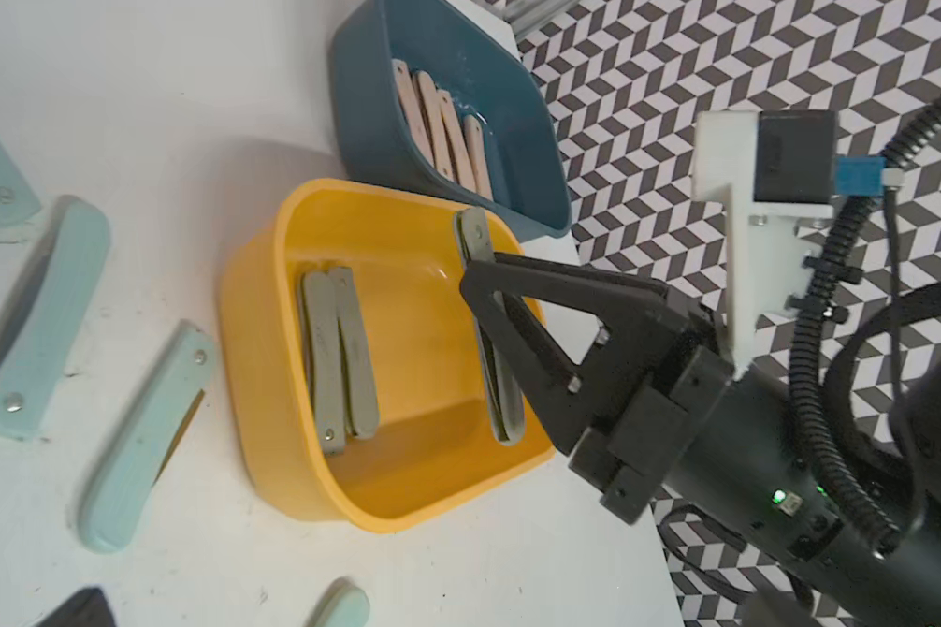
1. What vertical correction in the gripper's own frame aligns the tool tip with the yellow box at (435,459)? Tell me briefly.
Move 8.3 inches down.
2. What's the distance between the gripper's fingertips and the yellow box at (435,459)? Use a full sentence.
Measured at the fingertips, my distance to the yellow box is 12.7 inches.
